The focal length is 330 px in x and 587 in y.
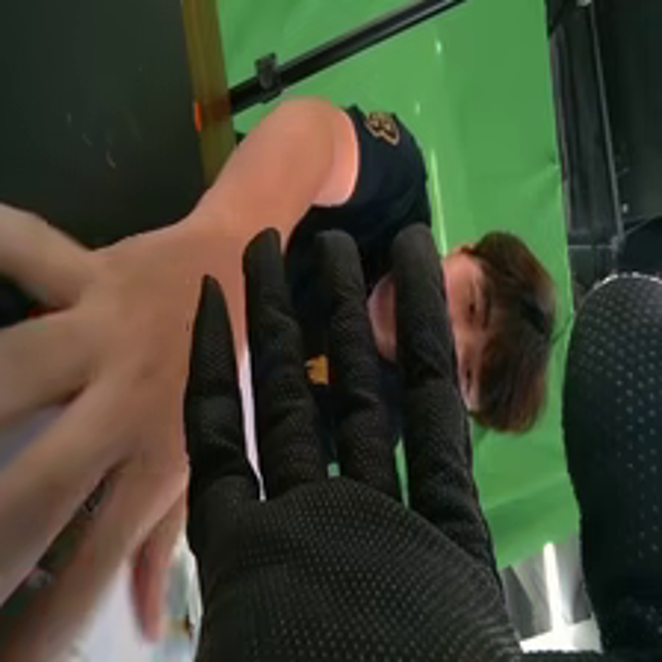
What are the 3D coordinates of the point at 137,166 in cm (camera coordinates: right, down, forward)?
(-14.5, -6.7, 24.5)

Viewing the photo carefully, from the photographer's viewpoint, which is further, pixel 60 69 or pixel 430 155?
pixel 430 155

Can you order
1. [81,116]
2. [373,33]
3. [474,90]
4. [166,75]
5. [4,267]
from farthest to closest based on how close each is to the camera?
1. [474,90]
2. [373,33]
3. [166,75]
4. [81,116]
5. [4,267]

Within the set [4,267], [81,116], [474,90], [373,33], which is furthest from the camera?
[474,90]

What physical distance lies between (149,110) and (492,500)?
1.641 m

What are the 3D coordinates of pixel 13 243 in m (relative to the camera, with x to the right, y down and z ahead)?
(-0.133, -0.020, 0.138)

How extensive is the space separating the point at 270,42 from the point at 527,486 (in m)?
1.553

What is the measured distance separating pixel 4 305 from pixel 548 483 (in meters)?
1.872

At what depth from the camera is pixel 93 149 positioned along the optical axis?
20.3cm

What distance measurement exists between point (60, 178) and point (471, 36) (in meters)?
1.398

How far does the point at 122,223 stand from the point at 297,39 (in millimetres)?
1133

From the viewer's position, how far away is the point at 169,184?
287mm

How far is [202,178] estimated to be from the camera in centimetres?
35.7

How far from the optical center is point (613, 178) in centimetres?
218.8

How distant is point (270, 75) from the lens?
0.490 metres

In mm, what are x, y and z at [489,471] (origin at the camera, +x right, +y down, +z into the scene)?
(710, 368, 1525)

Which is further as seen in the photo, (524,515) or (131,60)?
(524,515)

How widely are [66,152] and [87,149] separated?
1.6 cm

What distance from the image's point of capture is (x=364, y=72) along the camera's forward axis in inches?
49.18

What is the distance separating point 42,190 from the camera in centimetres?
16.6

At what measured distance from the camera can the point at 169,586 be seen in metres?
0.218

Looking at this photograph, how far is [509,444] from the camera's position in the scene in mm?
1524
